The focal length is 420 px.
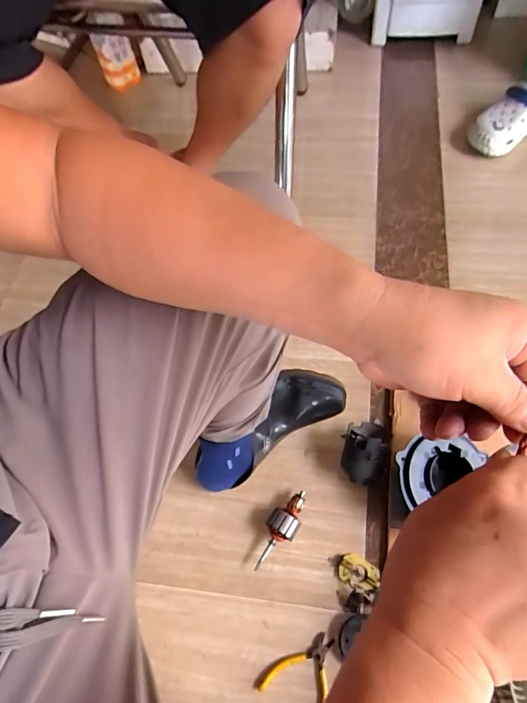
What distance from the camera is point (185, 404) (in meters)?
0.361

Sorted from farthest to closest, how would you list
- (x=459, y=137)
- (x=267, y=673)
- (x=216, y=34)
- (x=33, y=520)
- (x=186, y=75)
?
(x=186, y=75) > (x=459, y=137) > (x=216, y=34) > (x=267, y=673) > (x=33, y=520)

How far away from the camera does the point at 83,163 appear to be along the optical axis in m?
0.272

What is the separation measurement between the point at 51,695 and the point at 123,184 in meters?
0.348

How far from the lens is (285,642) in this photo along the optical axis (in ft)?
1.866

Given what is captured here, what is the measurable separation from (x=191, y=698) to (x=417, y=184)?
1164 mm

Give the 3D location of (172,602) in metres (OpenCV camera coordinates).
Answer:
(-0.141, 0.392, 0.618)

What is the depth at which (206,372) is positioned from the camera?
1.159ft

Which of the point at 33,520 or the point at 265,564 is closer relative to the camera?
the point at 33,520

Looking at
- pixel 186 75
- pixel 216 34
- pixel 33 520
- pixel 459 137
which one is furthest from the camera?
pixel 186 75

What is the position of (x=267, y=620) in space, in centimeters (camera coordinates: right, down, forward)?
(0.6, 40.3, 58.7)

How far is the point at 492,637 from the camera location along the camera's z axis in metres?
0.170

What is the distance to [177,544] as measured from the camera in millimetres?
658

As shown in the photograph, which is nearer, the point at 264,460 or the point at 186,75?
the point at 264,460

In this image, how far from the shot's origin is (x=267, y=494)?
0.686m

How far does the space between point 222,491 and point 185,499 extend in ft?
0.212

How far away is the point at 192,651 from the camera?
579 mm

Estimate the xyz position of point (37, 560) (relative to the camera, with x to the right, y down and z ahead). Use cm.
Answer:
(-15.2, 14.2, 27.3)

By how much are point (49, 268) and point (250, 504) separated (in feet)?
2.384

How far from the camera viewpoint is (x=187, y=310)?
1.049 feet

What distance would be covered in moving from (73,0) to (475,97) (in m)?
1.088

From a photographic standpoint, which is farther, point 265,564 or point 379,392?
point 379,392
